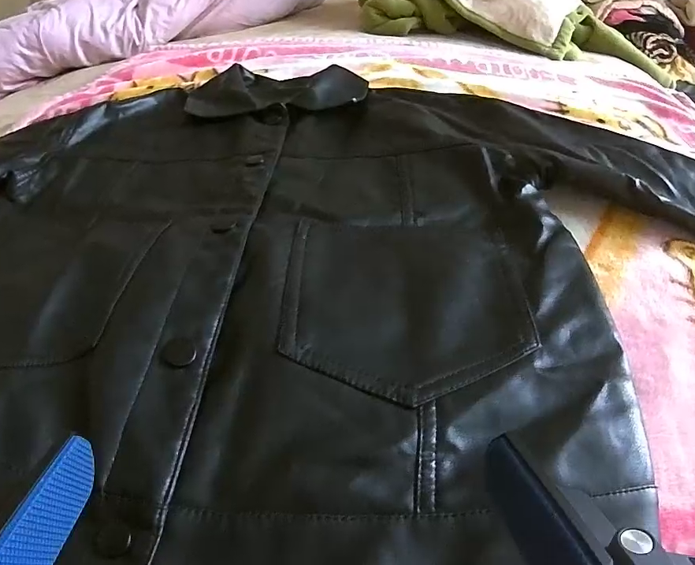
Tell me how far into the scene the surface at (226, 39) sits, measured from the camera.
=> The surface at (226, 39) sits about 0.943 metres away.
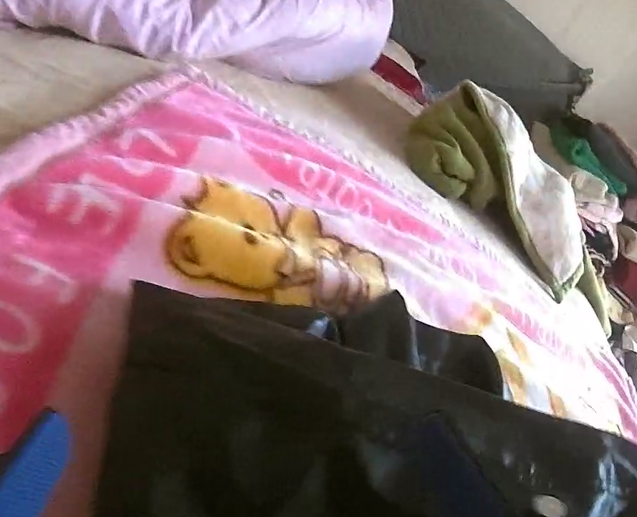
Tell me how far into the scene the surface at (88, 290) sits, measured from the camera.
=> The surface at (88, 290) sits about 0.232 metres away.
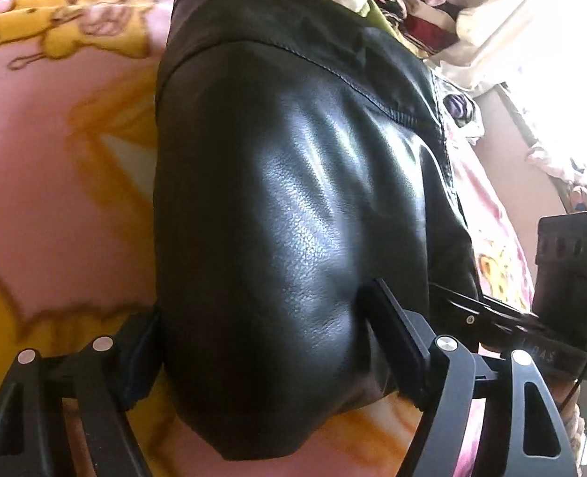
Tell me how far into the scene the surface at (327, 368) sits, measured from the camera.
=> The surface at (327, 368) sits about 0.091 metres away.
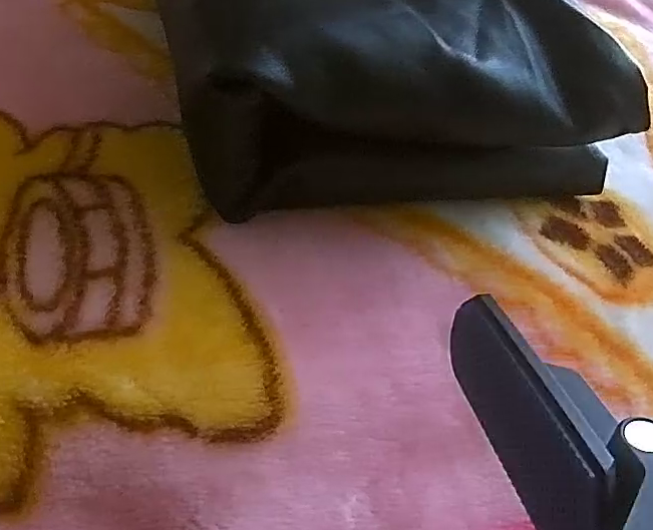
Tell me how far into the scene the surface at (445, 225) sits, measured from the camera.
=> The surface at (445, 225) sits about 0.264 metres away.
